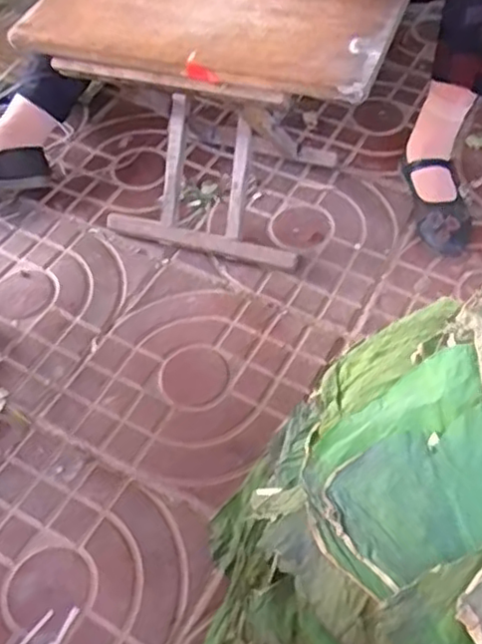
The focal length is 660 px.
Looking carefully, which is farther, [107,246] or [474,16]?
[107,246]

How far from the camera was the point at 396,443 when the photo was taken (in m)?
0.52

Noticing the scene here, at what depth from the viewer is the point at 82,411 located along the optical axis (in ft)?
2.88

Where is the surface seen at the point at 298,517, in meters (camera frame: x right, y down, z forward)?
(0.045, 0.152, 0.514)

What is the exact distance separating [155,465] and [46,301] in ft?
1.05

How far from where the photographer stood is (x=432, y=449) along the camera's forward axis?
1.660 ft

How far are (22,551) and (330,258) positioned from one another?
0.58 metres

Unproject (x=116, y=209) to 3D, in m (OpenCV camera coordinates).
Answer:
(-0.203, -0.183, 1.086)

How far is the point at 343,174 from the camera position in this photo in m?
1.12

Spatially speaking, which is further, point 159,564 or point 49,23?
point 49,23

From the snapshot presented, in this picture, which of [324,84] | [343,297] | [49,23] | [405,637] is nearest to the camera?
[405,637]

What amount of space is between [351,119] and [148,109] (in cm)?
39.8

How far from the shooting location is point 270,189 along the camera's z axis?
1101 millimetres

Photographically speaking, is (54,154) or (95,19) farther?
(54,154)

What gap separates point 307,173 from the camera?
1121mm

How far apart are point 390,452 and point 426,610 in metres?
0.12

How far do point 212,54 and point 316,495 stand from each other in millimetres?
524

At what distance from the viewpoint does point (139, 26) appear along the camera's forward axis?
0.83 m

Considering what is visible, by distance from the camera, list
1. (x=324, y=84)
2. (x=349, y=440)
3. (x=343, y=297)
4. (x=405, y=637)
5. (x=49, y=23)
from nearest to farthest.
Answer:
(x=405, y=637)
(x=349, y=440)
(x=324, y=84)
(x=49, y=23)
(x=343, y=297)

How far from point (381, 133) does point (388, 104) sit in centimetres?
9.2

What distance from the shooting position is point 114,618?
72.2cm

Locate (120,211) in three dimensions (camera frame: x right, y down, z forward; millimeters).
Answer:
(-196, -179, 1082)

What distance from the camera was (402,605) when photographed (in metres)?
0.46
